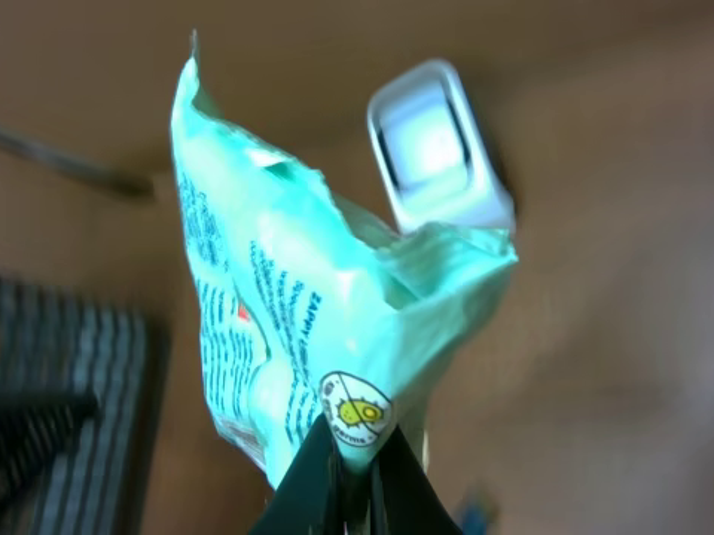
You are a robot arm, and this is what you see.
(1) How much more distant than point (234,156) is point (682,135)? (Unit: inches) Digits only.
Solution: 10
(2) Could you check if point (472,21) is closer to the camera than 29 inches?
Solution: yes
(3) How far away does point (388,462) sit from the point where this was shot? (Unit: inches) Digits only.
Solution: 3
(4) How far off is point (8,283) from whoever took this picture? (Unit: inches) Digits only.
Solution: 21
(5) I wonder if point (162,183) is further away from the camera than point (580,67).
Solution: yes
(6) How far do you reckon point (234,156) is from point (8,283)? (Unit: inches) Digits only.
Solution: 22
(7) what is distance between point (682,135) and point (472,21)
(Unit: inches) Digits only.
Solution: 7
